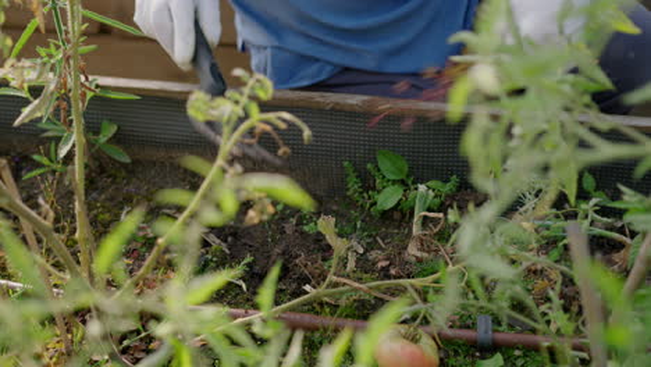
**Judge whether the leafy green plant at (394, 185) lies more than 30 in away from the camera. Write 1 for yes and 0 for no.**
1

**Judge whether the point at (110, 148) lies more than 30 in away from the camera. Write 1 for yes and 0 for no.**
1

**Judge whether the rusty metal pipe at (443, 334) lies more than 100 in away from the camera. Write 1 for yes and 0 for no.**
0

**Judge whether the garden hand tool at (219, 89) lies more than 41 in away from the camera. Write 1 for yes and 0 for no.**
1

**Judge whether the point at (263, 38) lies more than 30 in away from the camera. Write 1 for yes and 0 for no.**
1

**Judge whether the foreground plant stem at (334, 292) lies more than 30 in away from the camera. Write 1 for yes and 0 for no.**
1

